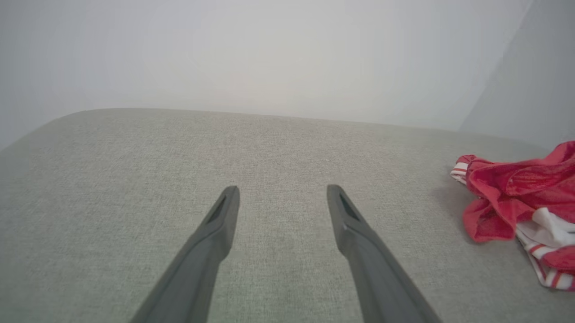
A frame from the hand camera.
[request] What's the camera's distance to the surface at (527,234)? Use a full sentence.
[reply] The range from the camera to the surface at (527,234) is 21.3 centimetres.
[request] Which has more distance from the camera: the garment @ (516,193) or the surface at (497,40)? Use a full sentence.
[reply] Checking the surface at (497,40) against the garment @ (516,193), the farther from the camera turns out to be the surface at (497,40).
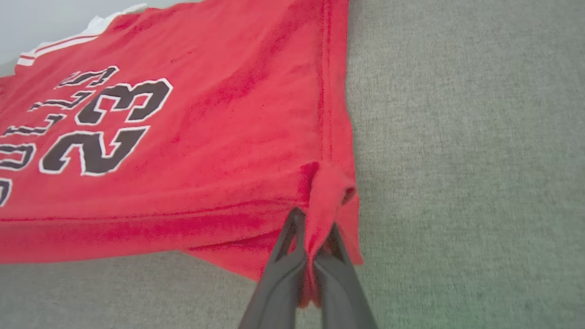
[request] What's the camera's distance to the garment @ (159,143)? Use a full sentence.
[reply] The range from the camera to the garment @ (159,143) is 20.7 centimetres.
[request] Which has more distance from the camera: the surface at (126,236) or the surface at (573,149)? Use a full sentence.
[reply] Checking the surface at (573,149) against the surface at (126,236), the farther from the camera turns out to be the surface at (126,236).
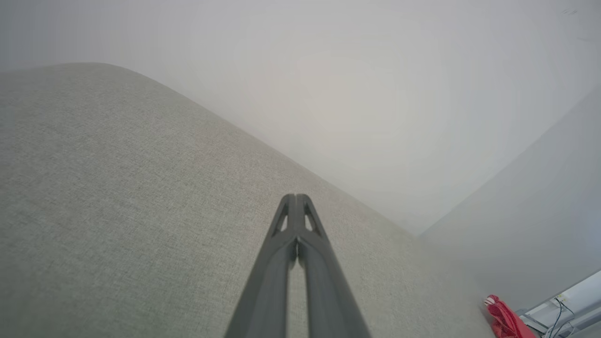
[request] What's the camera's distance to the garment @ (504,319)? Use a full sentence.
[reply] The range from the camera to the garment @ (504,319) is 43.7 centimetres.
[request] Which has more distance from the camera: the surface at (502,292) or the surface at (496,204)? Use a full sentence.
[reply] Checking the surface at (496,204) against the surface at (502,292), the farther from the camera turns out to be the surface at (502,292).
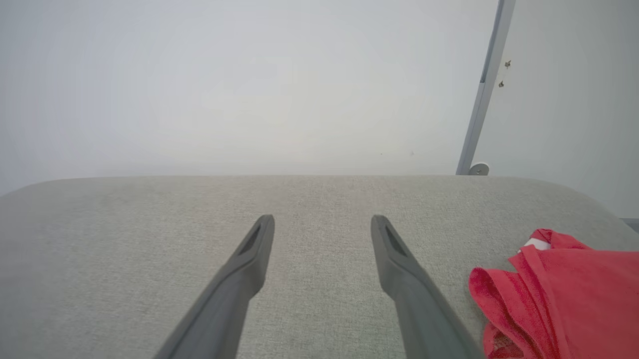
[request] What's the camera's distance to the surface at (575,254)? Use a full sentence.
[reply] The range from the camera to the surface at (575,254) is 18.2 centimetres.
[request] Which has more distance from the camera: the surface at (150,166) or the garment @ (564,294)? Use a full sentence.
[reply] Checking the garment @ (564,294) against the surface at (150,166), the farther from the camera turns out to be the surface at (150,166).
